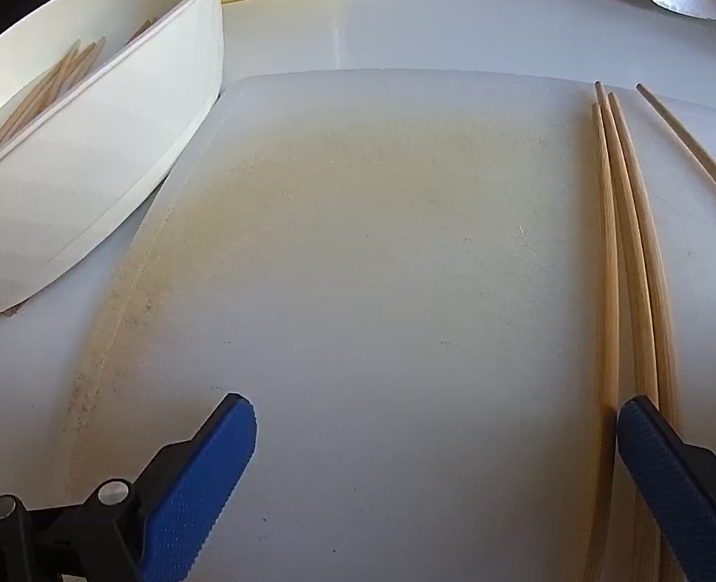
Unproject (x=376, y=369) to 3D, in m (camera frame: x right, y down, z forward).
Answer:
(0.005, 0.023, 0.130)

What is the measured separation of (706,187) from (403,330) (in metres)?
0.146

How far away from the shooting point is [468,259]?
145 mm

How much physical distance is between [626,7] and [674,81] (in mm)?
132

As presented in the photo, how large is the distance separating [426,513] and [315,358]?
55 mm

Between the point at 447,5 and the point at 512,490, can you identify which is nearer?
the point at 512,490

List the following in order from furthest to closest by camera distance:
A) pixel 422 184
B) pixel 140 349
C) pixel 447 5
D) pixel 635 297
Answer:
pixel 447 5, pixel 422 184, pixel 140 349, pixel 635 297

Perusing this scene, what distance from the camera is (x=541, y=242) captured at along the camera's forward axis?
145 mm

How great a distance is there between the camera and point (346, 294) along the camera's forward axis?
0.145m

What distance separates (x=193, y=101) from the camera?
0.195 meters

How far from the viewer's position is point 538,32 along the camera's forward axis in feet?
0.815

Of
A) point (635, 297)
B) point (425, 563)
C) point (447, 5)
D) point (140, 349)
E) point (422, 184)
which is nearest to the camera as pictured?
point (425, 563)

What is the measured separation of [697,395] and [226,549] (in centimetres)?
14.4

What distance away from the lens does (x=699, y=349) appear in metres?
0.113

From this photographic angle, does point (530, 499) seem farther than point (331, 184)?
No

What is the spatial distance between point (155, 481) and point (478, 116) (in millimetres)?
184

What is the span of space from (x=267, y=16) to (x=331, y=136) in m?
0.197

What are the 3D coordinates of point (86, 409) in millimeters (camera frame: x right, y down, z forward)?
(-98, 41, 136)

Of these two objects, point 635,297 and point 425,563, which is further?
point 635,297

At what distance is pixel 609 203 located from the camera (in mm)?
148

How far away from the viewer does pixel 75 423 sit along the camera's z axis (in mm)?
134

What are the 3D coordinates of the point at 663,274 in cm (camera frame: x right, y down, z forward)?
(10.3, -0.5, 12.9)

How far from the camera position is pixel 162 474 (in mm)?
79
